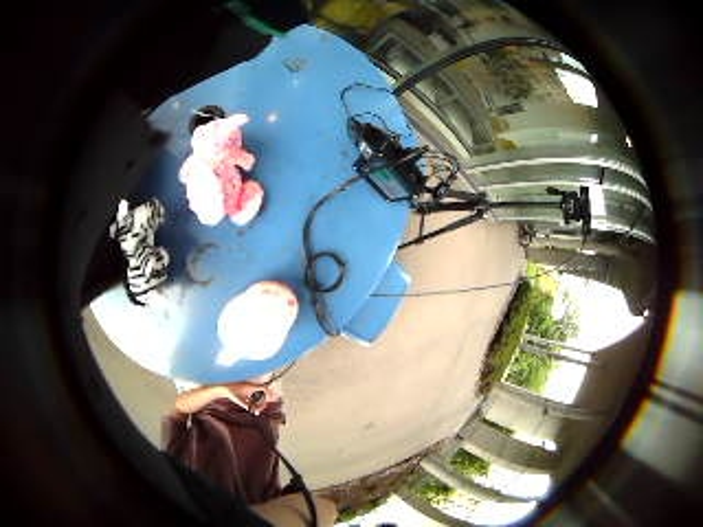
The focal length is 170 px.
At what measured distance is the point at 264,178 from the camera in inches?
9.93

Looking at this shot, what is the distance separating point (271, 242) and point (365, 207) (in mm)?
210

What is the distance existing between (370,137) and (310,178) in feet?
0.514

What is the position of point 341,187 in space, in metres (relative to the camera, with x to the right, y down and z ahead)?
(-0.029, -0.124, 0.297)

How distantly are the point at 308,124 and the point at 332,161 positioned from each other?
9.6cm

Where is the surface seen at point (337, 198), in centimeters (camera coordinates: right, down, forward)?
(-4.0, -11.3, 32.8)

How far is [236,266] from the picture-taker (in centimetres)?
24.3

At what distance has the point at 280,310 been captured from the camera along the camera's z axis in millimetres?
225

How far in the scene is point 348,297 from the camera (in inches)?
14.30

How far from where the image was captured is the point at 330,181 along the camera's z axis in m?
0.314

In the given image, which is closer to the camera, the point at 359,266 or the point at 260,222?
the point at 260,222

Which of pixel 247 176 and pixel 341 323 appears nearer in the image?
pixel 247 176

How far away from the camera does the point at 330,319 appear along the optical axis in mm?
345

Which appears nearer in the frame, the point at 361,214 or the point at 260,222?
the point at 260,222

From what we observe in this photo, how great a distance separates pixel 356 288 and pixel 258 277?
210 mm

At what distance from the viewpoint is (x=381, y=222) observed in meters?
0.386

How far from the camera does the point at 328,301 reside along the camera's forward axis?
13.28 inches

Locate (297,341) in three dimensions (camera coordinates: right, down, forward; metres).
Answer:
(-0.123, 0.182, 0.308)

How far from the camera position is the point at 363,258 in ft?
1.230

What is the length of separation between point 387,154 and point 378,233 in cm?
17.6

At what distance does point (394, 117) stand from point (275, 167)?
0.362m
